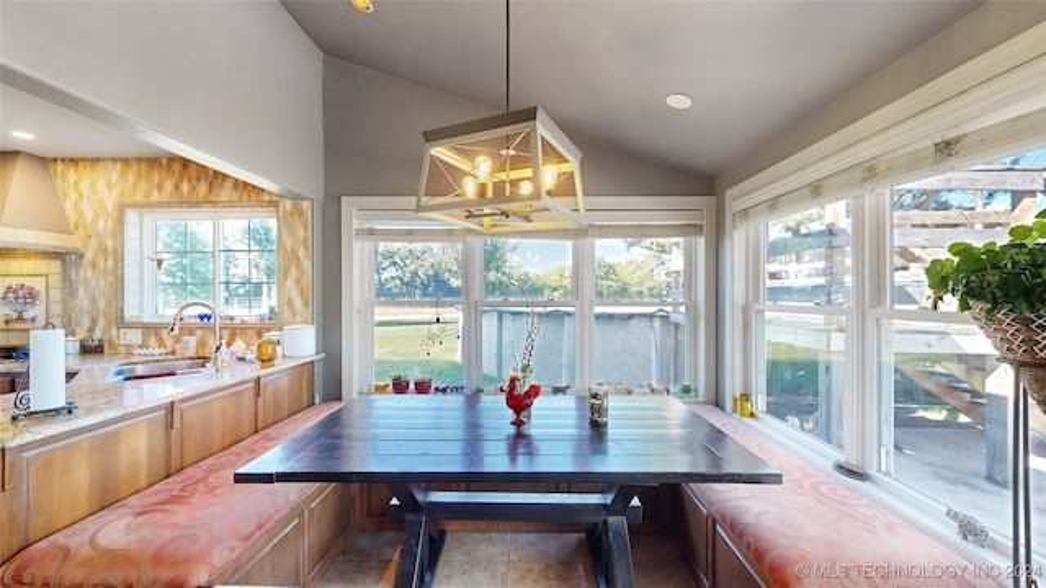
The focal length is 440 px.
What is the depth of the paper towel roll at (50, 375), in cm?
168.7
